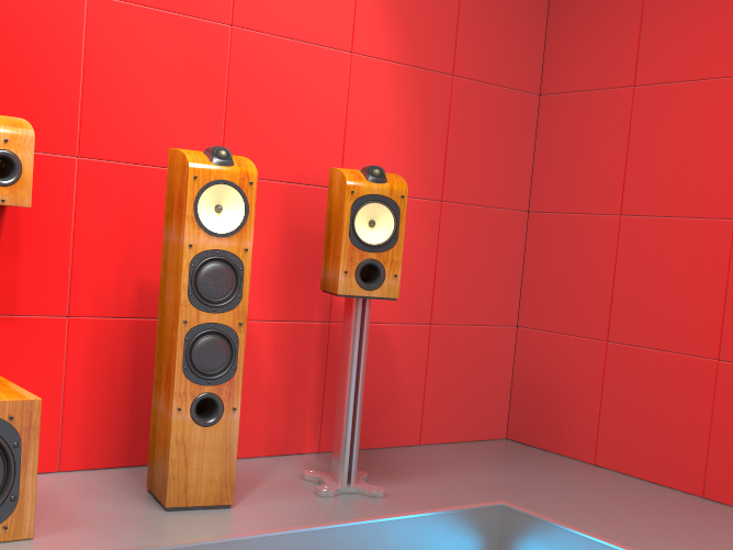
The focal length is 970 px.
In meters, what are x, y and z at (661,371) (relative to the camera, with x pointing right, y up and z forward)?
(1.11, -0.36, 3.64)

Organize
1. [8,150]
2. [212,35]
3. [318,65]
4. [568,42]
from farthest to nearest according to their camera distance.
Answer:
[568,42] → [318,65] → [212,35] → [8,150]

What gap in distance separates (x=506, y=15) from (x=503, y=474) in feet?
6.14

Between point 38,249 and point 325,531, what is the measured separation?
1.23m

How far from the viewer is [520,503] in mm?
3184

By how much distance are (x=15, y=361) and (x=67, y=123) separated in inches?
29.5

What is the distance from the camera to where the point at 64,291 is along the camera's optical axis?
120 inches

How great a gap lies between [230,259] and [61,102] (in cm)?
76

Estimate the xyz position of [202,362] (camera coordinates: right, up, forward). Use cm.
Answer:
(-47, -25, 276)

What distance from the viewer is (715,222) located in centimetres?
350

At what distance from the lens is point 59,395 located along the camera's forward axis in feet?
10.0

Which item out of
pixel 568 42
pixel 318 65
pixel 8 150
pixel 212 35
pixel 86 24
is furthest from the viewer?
pixel 568 42

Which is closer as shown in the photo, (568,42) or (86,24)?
(86,24)

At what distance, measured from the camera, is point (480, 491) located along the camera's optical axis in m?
3.30

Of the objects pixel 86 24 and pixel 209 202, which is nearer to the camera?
pixel 209 202

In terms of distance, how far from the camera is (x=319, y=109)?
3.56 m

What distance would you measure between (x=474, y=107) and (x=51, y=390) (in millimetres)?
2017

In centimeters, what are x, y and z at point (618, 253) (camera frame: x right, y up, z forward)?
(99, 9, 384)

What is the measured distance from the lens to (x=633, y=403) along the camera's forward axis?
3.74m

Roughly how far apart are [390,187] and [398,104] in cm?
79

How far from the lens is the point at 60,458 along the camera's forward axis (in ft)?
10.1

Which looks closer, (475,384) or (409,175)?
(409,175)

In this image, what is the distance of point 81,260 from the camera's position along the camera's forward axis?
307 centimetres
